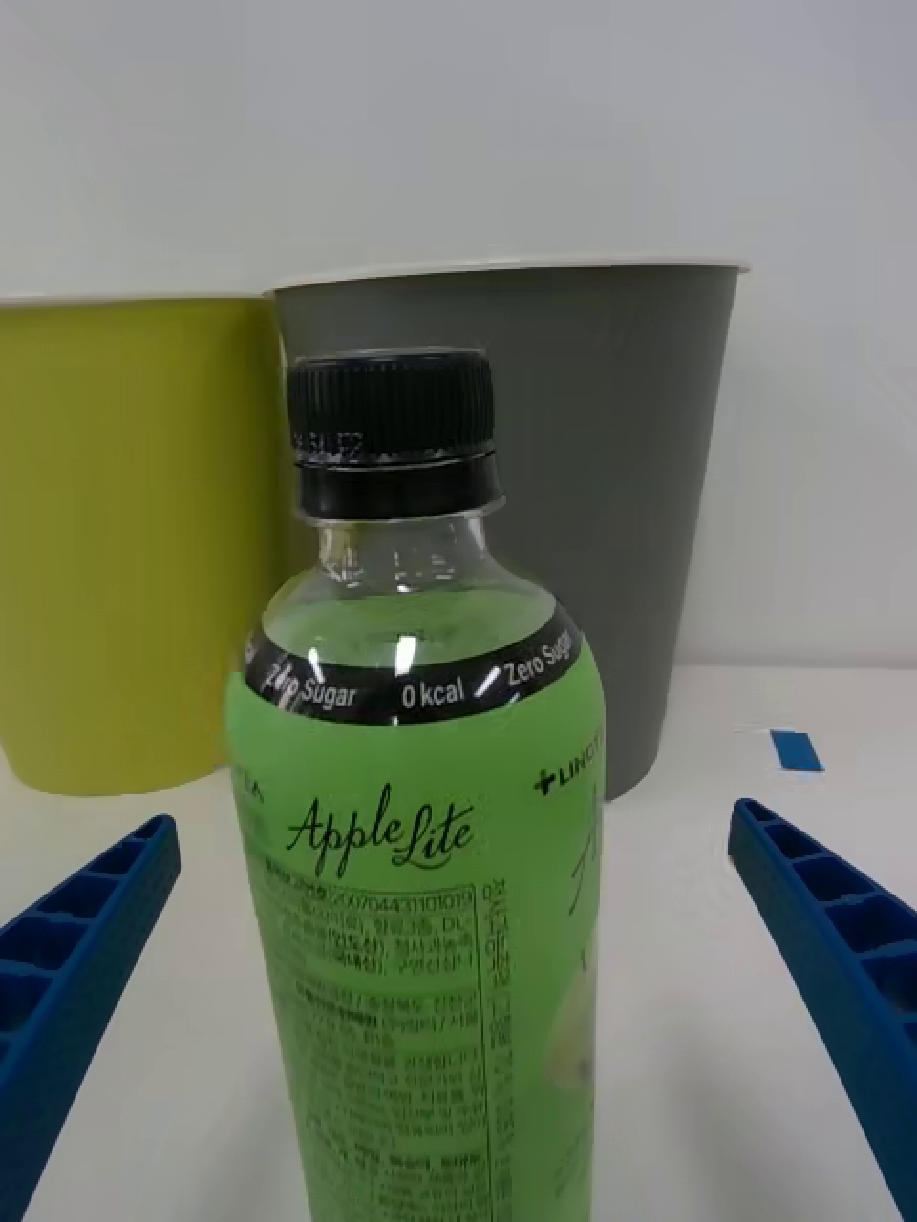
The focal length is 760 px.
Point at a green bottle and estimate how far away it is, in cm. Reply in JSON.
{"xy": [419, 766], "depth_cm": 9.9}
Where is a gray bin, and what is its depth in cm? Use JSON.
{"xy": [602, 409], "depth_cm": 26.1}
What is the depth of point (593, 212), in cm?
39.8
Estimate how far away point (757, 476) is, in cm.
44.0
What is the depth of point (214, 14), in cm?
38.7
